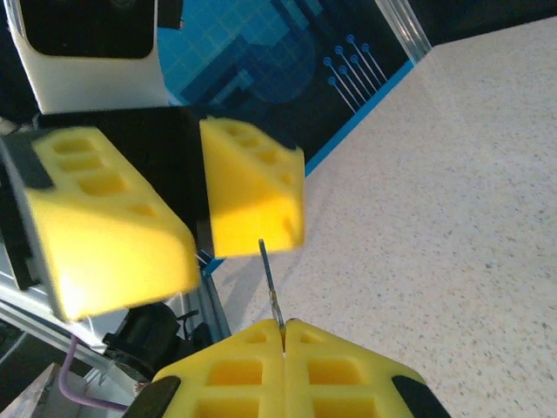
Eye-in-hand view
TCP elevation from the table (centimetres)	23.0
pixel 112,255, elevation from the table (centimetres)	27.9
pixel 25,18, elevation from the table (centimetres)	34.0
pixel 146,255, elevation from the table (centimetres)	27.4
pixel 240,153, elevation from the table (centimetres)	26.6
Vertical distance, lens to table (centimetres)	29.2
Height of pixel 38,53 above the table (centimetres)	33.2
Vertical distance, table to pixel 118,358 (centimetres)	13.5
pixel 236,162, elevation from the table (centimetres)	26.5
